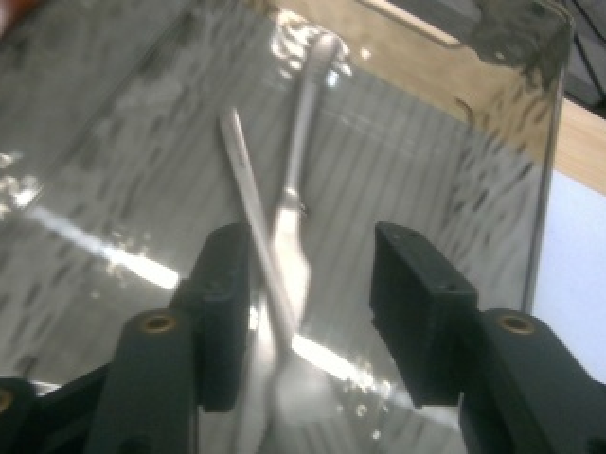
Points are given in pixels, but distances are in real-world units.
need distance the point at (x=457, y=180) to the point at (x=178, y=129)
around 16.0 cm
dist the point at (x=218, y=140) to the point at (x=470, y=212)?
around 13.5 cm
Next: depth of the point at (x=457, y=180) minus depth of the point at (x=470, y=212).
around 3.4 cm
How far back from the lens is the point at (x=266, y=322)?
around 19.0 cm
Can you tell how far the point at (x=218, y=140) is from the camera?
around 21.8 cm
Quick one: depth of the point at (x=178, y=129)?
around 21.4 cm
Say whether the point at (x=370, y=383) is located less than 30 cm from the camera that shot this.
yes
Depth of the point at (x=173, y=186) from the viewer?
around 20.2 cm
